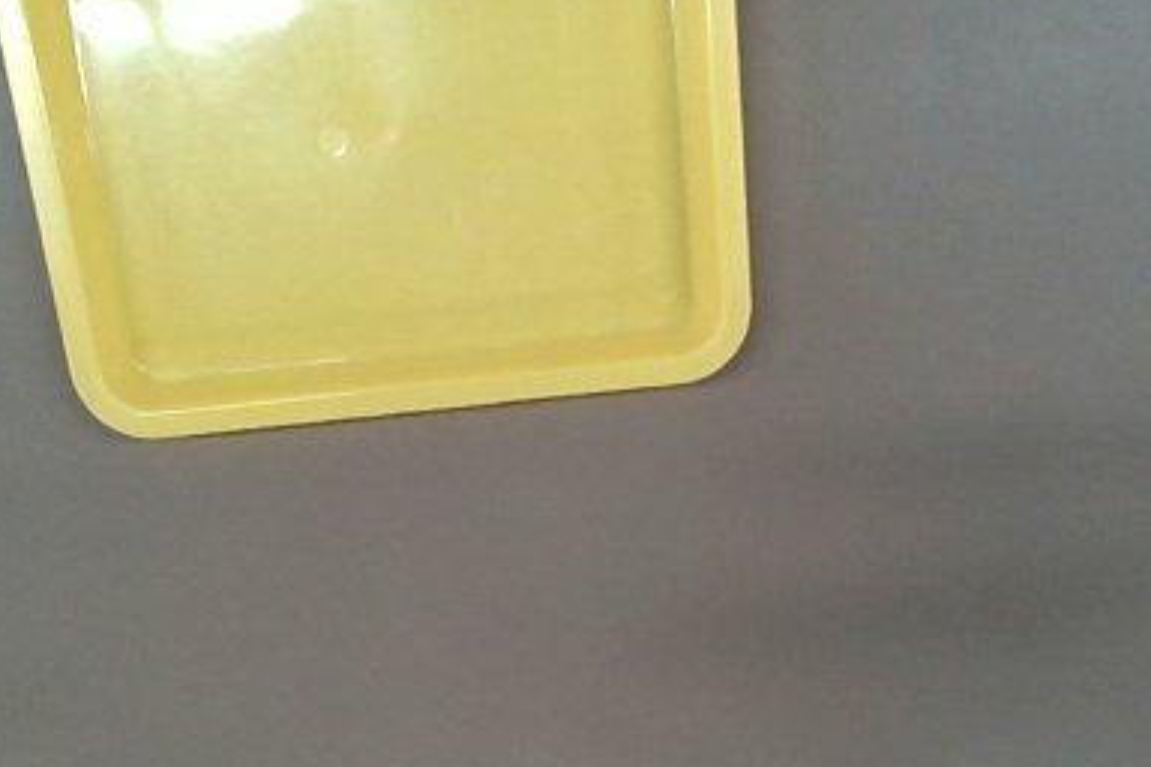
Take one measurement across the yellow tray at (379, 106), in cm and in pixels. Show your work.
Real size ≈ 33.8 cm
Edges: (26, 150), (742, 81)
Size in pixels = √((742 − 26)² + (150 − 81)²) = 719 px
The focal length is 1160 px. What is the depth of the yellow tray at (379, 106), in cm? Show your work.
Depth = focal length × real size / size in pixels = 1160 × 33.8 / 719 = 54.5 cm
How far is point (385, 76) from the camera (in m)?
0.560
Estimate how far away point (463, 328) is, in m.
0.594
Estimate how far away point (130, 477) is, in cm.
60.6
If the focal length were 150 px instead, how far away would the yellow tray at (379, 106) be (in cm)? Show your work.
Depth = focal length × real size / size in pixels = 150 × 33.8 / 719 = 7.1 cm
